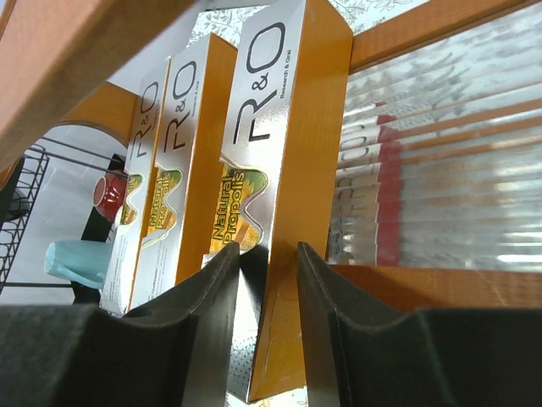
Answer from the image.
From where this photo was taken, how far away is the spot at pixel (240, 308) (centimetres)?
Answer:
~14.1 centimetres
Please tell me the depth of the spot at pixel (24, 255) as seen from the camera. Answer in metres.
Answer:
~0.703 metres
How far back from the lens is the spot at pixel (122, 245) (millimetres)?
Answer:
~229 millimetres
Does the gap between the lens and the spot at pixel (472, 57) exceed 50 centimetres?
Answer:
No
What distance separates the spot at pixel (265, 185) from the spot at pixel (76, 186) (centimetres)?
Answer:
~70.5 centimetres
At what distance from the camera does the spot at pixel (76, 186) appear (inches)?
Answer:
~28.0 inches
